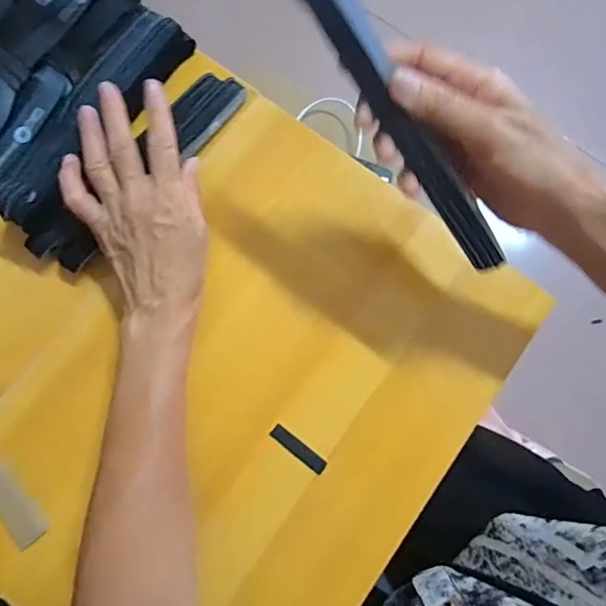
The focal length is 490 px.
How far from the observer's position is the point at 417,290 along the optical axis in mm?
389

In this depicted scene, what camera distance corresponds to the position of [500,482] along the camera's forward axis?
0.50 meters

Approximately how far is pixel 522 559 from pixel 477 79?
308 mm

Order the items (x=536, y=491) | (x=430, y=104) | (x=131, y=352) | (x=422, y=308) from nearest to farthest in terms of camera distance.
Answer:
(x=430, y=104) < (x=131, y=352) < (x=422, y=308) < (x=536, y=491)

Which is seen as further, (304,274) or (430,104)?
(304,274)

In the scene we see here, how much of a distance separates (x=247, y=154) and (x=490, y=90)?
21.4cm

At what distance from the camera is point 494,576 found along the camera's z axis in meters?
0.36

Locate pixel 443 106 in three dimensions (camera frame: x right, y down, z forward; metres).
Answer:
(0.073, -0.103, 0.241)

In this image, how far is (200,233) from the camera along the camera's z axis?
0.37 metres

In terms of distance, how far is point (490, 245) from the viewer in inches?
10.88

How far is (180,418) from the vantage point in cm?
34.3

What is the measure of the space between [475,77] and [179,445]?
0.29 metres

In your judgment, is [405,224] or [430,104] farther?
[405,224]

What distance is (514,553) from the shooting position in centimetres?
34.7

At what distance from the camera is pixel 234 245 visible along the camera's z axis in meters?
0.40

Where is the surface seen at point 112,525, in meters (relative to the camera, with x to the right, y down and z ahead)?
(-0.103, 0.119, 0.297)

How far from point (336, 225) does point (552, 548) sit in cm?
26.4

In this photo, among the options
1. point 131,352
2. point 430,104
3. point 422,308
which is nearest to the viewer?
point 430,104

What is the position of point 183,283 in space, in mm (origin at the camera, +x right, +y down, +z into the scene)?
(-83, -16, 356)

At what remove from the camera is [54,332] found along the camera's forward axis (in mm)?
411

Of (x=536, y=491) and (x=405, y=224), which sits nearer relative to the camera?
(x=405, y=224)

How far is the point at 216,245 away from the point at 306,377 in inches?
4.96

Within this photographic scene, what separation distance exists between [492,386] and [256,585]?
21.7cm
